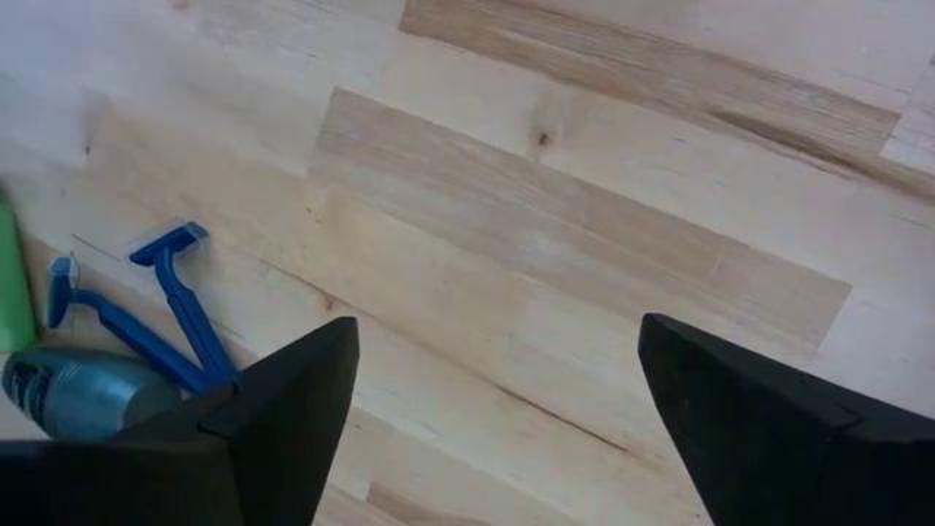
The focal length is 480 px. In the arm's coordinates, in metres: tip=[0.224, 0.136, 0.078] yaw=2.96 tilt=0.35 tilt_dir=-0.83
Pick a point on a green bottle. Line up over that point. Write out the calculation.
Green bottle: pixel (24, 333)
Spot straight below the gripper: (552, 275)
Gap right in the picture ≈ -0.285 m
Gap up in the picture ≈ -0.043 m
Picture right, in the arm's axes = (cos(yaw), sin(yaw)) = (cos(2.96), sin(2.96)) = (-0.984, 0.181)
Picture up, in the arm's axes = (-sin(yaw), cos(yaw)) = (-0.181, -0.984)
Move = gap right · picture right + gap up · picture up = -0.285 · (-0.984, 0.181) + (-0.043) · (-0.181, -0.984) = (0.288, -0.009) m
Goal = tip + move = (0.224, 0.136) + (0.288, -0.009) = (0.512, 0.127) m
Length of the move = √(0.288² + (-0.009)²) = 0.288 m
Lined up to begin with (within 0.02 m)? 0.288 ≥ 0.02, so no
